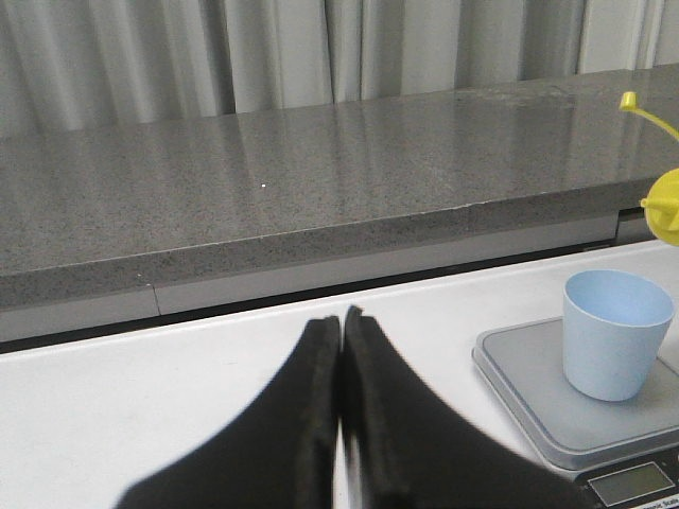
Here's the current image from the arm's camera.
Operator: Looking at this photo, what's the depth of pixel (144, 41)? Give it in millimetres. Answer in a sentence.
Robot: Pixel (144, 41) sits 1026 mm from the camera.
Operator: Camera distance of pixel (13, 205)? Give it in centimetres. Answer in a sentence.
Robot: The depth of pixel (13, 205) is 71.5 cm.
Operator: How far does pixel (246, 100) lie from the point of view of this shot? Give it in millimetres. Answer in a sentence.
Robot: Relative to the camera, pixel (246, 100) sits at a depth of 1125 mm.
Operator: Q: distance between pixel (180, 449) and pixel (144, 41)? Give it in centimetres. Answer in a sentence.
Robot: The Euclidean distance from pixel (180, 449) to pixel (144, 41) measures 84.2 cm.
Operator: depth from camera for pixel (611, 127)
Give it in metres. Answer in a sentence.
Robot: The distance from the camera to pixel (611, 127) is 0.850 m.
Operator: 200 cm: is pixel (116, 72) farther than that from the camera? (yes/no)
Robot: no
